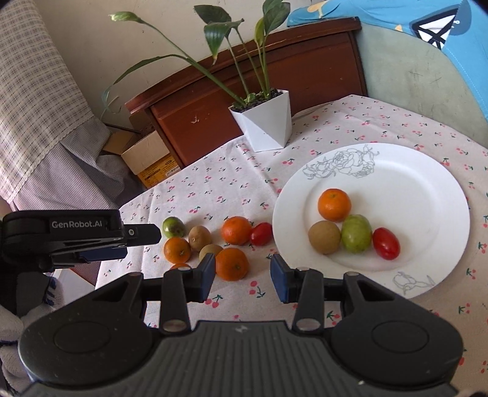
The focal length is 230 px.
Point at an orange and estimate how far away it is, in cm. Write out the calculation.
Position in the image: (231, 261)
Edge pixels: (232, 247), (232, 281)
Size in the image = 281 − 247 = 34 px
Real size ≈ 3.1 cm
Depth = focal length × real size / size in the image = 230 × 3.1 / 34 = 21.0 cm
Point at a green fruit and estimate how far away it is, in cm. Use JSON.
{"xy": [356, 232], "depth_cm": 16.2}
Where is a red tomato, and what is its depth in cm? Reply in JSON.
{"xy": [385, 242], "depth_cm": 14.9}
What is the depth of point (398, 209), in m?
0.18
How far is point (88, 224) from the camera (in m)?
0.11
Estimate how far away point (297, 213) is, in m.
0.23
